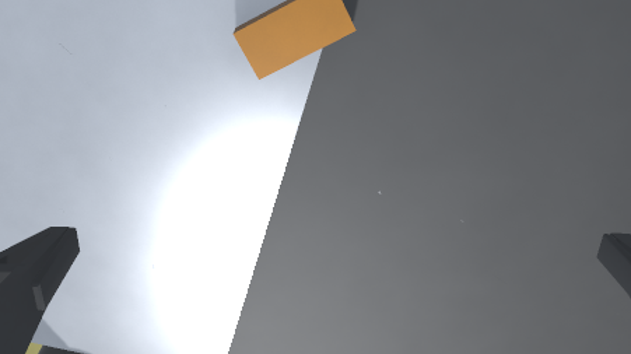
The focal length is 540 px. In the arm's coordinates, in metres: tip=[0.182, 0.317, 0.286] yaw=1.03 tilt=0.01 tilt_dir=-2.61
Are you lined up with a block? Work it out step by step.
Block: pixel (294, 28)
Where the gripper would land: (307, 14)
Error right in the image ≈ -0.007 m
Error up in the image ≈ -0.009 m
Image right, in the arm's axes = (cos(yaw), sin(yaw)) = (cos(1.03), sin(1.03)) = (0.515, 0.857)
Image up, in the arm's axes = (-sin(yaw), cos(yaw)) = (-0.857, 0.515)
Move = error right × image right + error up × image up = -0.007 × (0.515, 0.857) + (-0.009) × (-0.857, 0.515) = (0.004, -0.011) m
New position = tip + move = (0.182, 0.317) + (0.004, -0.011) = (0.186, 0.306) m
Length of the move = √(0.004² + (-0.011)²) = 0.012 m
Lined up (within 0.02 m)? 0.012 < 0.02, so yes
